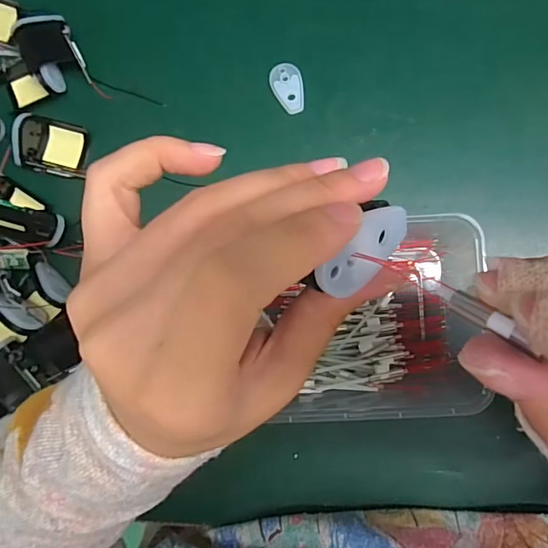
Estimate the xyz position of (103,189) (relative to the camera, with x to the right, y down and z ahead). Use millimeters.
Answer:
(-48, -25, 141)

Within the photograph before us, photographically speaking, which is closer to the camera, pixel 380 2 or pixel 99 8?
pixel 380 2

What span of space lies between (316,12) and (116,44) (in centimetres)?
14.7

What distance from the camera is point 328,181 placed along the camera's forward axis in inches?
5.04

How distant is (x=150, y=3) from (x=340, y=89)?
6.07 inches

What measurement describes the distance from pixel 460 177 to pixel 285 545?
0.257m

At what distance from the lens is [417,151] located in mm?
314

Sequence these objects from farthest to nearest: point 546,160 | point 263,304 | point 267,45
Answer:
point 267,45 > point 546,160 > point 263,304

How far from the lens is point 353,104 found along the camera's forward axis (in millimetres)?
322

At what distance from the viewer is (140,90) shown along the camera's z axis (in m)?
0.348

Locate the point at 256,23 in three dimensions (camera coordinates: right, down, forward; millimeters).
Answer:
(-11, -182, 335)

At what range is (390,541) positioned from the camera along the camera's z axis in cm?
25.6

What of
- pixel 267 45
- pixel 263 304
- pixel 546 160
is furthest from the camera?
pixel 267 45

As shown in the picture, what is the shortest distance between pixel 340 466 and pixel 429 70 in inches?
10.94

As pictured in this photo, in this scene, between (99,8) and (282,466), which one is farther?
(99,8)

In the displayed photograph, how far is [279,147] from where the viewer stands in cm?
32.8

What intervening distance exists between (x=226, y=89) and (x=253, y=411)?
260mm

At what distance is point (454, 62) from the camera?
311 millimetres

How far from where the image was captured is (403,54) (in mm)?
315

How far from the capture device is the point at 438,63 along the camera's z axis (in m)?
0.312

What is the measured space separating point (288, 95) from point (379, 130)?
68mm

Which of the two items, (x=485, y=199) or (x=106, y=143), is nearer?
(x=485, y=199)

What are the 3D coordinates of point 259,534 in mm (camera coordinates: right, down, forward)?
(-7, 158, 302)
